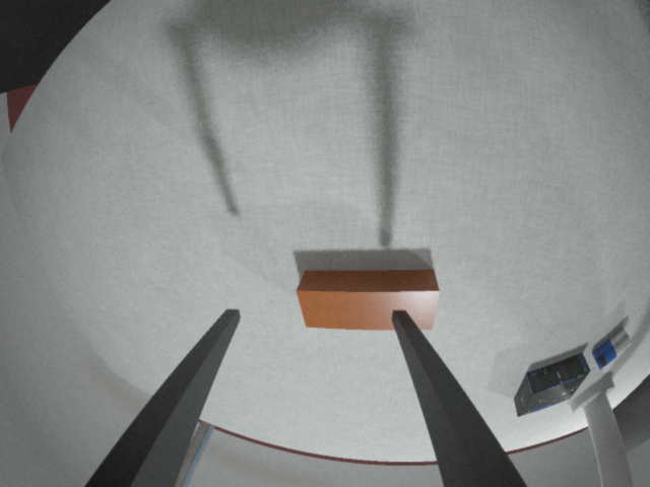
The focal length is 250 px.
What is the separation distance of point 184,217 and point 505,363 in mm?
308

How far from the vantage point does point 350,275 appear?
0.154m

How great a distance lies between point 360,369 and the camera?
0.704ft

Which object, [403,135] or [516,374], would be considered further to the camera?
[516,374]

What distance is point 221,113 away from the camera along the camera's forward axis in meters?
0.122

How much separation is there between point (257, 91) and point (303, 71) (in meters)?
0.027

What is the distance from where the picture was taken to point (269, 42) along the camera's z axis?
3.88 inches

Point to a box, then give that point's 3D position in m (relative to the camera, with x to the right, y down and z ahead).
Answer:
[550, 385], at (0.231, 0.145, 0.155)

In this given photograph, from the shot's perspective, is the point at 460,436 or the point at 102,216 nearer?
the point at 460,436

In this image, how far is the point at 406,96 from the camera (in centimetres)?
10.2

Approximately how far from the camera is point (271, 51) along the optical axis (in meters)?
0.101

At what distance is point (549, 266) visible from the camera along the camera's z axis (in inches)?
4.97

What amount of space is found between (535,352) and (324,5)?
0.311 meters

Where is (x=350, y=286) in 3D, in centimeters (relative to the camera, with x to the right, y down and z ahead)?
(1.5, 2.5, 14.5)

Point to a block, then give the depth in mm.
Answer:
[367,298], 141 mm

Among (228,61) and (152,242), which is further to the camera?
(152,242)

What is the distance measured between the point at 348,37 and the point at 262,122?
6.3cm

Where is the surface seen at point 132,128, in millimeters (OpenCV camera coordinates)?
(-142, -85, 135)

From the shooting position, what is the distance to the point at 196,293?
206mm
